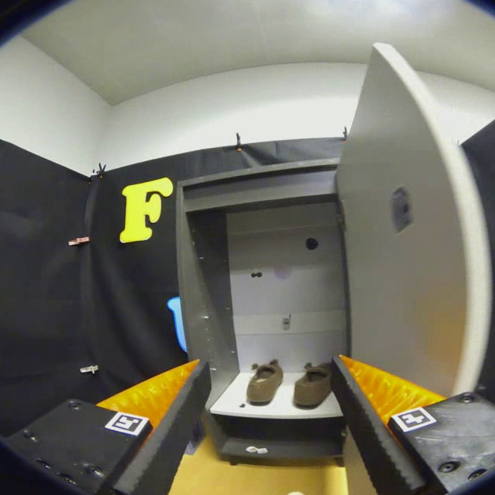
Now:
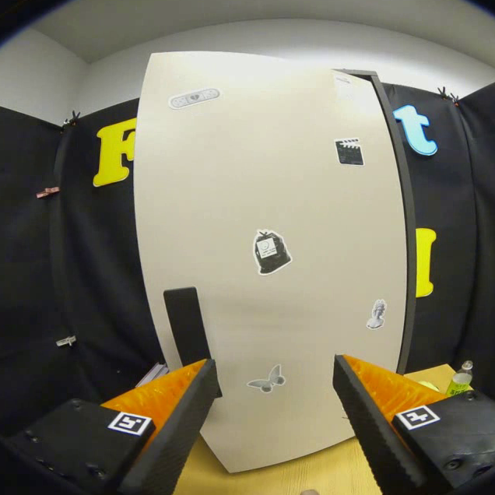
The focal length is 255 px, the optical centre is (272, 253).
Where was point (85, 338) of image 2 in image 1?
[106, 368]
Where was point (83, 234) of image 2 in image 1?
[111, 281]
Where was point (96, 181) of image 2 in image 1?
[123, 238]
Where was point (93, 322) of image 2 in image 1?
[115, 356]
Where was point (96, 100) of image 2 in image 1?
[121, 152]
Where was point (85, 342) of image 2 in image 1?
[106, 372]
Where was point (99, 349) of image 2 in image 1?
[118, 378]
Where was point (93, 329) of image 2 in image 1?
[115, 361]
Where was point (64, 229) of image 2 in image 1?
[94, 275]
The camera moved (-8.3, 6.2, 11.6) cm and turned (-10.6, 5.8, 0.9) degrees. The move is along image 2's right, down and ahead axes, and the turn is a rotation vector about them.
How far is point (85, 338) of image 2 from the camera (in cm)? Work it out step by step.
In image 1: (106, 368)
Lens distortion: too large to triangulate
Depth by eye ≈ 75.1 cm
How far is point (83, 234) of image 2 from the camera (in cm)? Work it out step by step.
In image 1: (111, 281)
Lens distortion: too large to triangulate
Depth by eye ≈ 73.8 cm
